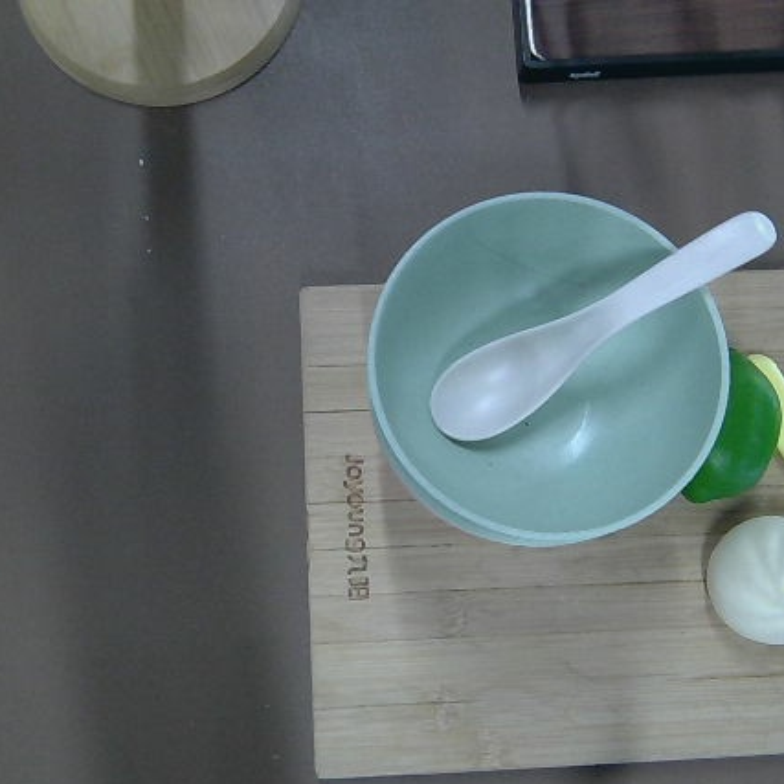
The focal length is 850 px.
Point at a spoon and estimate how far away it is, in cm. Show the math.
Location: (502, 380)
Endpoints: (433, 419), (771, 245)
Size in the image = √((771 - 433)² + (419 - 245)²) = 380 px
True size ≈ 14.5 cm
Depth = focal length × true size / size in the image = 850 × 14.5 / 380 = 32.4 cm
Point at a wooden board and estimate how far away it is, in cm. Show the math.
Location: (155, 54)
Endpoints: (46, 53), (274, 53)
Size in the image = 274 - 46 = 228 px
True size ≈ 11.6 cm
Depth = focal length × true size / size in the image = 850 × 11.6 / 228 = 43.2 cm
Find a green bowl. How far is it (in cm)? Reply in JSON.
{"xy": [625, 436], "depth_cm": 35.2}
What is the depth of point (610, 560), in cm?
41.6
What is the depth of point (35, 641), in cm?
41.2
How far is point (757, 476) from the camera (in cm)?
38.1
